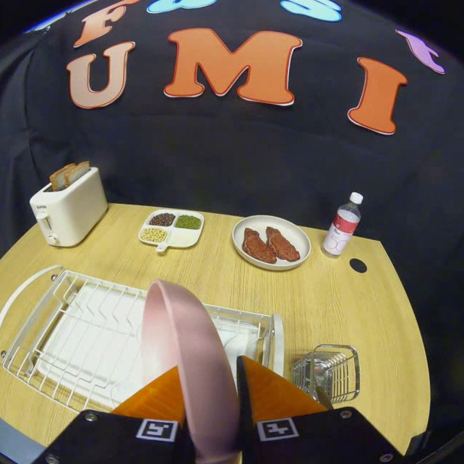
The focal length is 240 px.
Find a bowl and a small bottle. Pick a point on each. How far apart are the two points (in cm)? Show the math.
Bowl: pixel (259, 222), depth: about 61.7 cm
Small bottle: pixel (346, 220), depth: about 47.0 cm
Difference across the image: about 17.8 cm
Depth difference = 61.7 - 47.0 = 14.7 cm
Straight-line distance = sqrt(difference across the image^2 + depth difference^2) = sqrt(17.8^2 + 14.7^2) = 23.1 cm
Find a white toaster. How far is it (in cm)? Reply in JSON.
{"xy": [70, 209], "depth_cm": 46.1}
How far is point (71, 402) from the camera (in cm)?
26.0
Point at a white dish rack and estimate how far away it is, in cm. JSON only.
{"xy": [70, 355], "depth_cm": 31.7}
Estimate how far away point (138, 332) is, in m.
0.366
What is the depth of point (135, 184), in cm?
73.4
